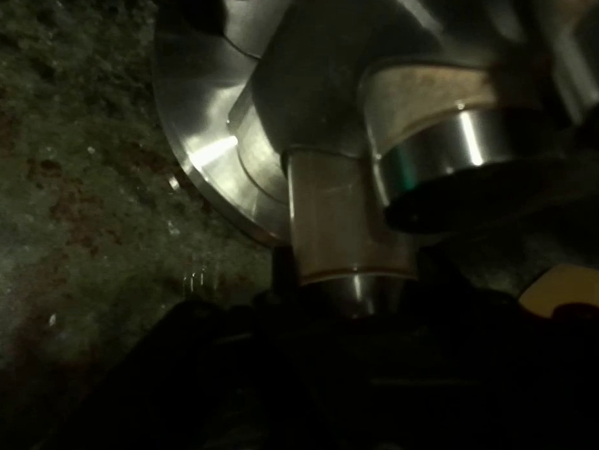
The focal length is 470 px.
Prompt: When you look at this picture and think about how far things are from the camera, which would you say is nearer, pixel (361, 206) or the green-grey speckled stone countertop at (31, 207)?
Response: pixel (361, 206)

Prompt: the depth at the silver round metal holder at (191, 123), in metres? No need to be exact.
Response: 0.22 m

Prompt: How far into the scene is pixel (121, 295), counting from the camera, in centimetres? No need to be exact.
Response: 21 cm

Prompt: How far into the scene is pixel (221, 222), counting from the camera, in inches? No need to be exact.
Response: 9 in

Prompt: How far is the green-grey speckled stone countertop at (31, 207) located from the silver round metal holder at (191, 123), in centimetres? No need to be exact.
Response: 8 cm

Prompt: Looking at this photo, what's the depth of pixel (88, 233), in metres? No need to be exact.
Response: 0.21 m

